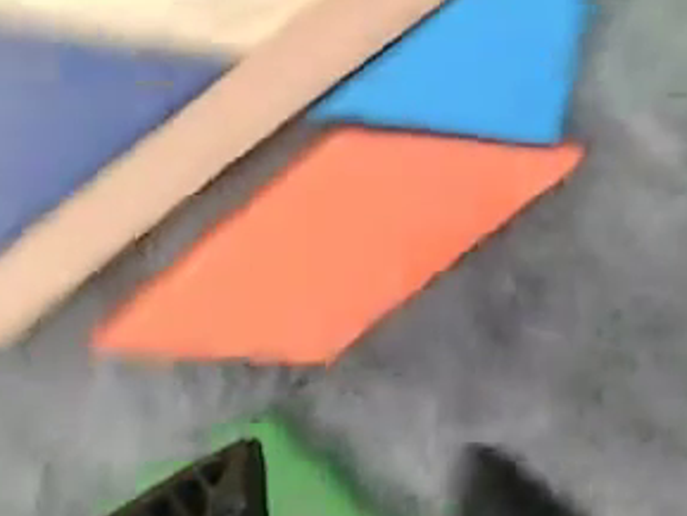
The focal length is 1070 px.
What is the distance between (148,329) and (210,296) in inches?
0.41

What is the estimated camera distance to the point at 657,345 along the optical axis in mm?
170

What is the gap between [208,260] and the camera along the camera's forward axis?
0.510 feet

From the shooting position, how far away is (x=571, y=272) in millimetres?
166

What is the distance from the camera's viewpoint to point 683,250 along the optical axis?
16.6 centimetres

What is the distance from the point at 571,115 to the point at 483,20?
22mm

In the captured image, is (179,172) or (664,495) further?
(664,495)

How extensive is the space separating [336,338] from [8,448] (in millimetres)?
56

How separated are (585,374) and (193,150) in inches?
2.80

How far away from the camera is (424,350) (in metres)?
0.17

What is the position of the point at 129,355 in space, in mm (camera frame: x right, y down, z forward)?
(-33, 15, 167)

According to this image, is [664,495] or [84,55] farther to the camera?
[664,495]

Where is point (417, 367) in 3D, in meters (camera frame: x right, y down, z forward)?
(0.012, 0.017, 0.169)

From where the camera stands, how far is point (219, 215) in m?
0.16

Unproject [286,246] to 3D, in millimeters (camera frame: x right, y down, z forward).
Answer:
(-8, -2, 155)

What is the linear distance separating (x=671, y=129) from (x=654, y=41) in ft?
0.04

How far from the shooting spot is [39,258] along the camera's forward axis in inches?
6.06

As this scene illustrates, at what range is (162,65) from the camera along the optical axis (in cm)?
15.0

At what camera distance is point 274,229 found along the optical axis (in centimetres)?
15.5

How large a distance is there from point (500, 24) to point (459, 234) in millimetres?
30
